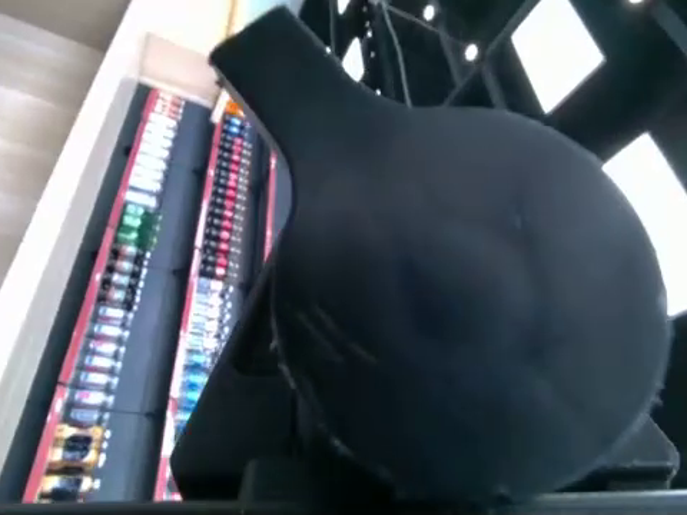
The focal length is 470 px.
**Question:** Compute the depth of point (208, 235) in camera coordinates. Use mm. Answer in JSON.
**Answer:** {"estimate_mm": 848}

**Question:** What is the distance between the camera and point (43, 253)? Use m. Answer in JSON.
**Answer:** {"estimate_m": 0.458}

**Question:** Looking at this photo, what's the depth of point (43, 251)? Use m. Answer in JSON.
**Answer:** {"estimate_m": 0.459}

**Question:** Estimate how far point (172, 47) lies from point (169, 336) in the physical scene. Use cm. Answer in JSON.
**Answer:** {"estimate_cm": 57.1}

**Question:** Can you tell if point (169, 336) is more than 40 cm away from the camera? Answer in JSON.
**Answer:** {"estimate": true}

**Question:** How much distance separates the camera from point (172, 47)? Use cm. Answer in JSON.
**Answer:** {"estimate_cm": 91.1}

